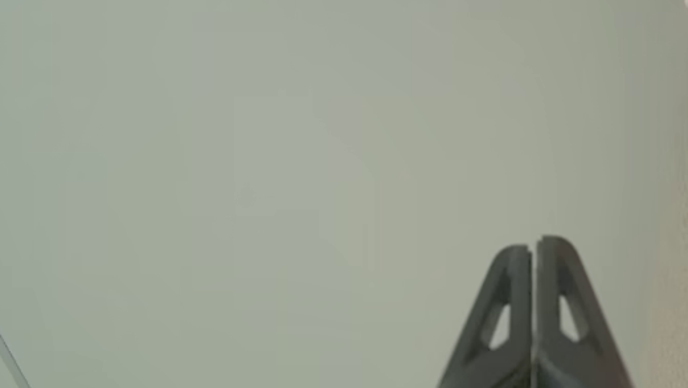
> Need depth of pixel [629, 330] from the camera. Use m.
0.878m
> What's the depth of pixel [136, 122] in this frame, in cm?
88.9cm
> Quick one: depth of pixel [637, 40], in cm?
69.8cm
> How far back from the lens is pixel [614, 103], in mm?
740mm
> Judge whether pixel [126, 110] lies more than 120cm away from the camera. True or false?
false
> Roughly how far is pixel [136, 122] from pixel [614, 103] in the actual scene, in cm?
58.2cm
